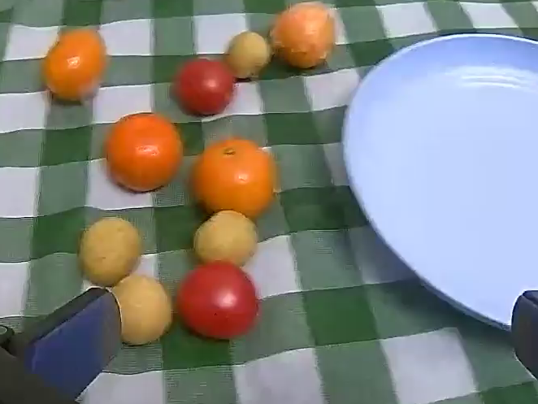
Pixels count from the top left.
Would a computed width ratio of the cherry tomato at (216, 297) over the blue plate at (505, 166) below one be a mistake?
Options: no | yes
no
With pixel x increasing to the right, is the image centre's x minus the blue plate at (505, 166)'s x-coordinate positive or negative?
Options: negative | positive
negative
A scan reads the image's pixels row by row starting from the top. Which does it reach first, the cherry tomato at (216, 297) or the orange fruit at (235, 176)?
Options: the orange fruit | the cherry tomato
the orange fruit
